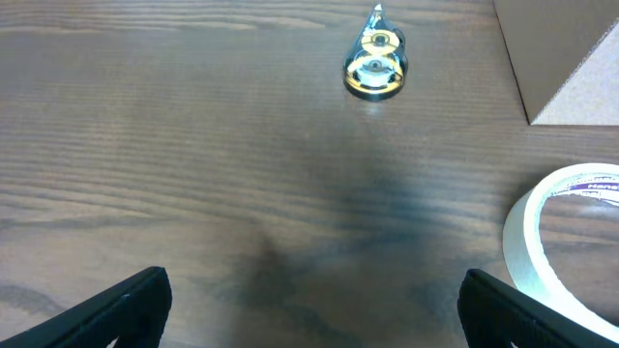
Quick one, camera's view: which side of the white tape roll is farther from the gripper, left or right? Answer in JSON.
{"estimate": "right"}

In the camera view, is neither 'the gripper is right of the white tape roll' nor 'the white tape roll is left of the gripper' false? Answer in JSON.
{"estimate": "no"}

